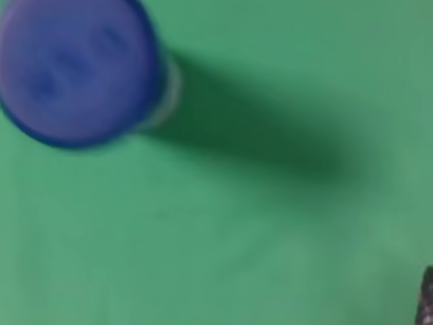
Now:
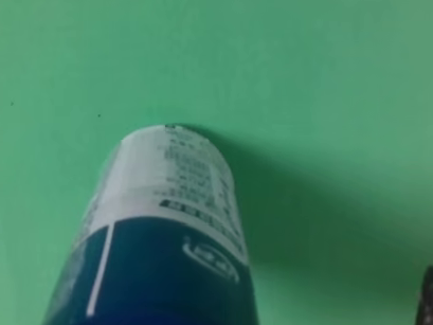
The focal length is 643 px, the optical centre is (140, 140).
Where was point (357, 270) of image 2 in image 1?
[267, 153]
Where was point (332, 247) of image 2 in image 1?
[250, 135]
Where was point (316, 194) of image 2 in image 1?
[238, 95]
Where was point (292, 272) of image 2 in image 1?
[221, 155]
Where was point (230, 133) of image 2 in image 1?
[178, 50]
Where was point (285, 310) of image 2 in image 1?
[215, 185]
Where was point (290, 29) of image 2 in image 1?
out of view
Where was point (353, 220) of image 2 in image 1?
[264, 115]
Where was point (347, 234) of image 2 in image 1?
[260, 126]
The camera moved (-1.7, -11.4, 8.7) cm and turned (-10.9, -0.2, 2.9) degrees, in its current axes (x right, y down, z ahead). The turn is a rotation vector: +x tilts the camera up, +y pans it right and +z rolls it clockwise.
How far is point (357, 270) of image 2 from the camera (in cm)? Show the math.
Same point in image 1: (267, 153)
Lens distortion: small
Without the rotation = (267, 153) rotated by (10.9, 0.2, -2.9) degrees = (269, 23)
Parallax in y = 23 - 270 = -247 px
Pixels from centre = 23 - 140 = -117 px
Depth = (focal length * move down - pixels from centre * move ahead) / parallax = (643 * (-11.4) - (-117) * 8.7) / (-247) = (-7330.2 - (-1017.9)) / (-247) = -6312.3 / (-247) = 25.6 cm
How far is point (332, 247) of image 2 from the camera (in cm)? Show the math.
Same point in image 1: (250, 135)
Lens distortion: small
Without the rotation = (250, 135) rotated by (10.9, 0.2, -2.9) degrees = (251, 5)
Parallax in y = 5 - 247 = -242 px
Pixels from centre = 5 - 140 = -135 px
Depth = (focal length * move down - pixels from centre * move ahead) / parallax = (643 * (-11.4) - (-135) * 8.7) / (-242) = (-7330.2 - (-1174.5)) / (-242) = -6155.7 / (-242) = 25.4 cm
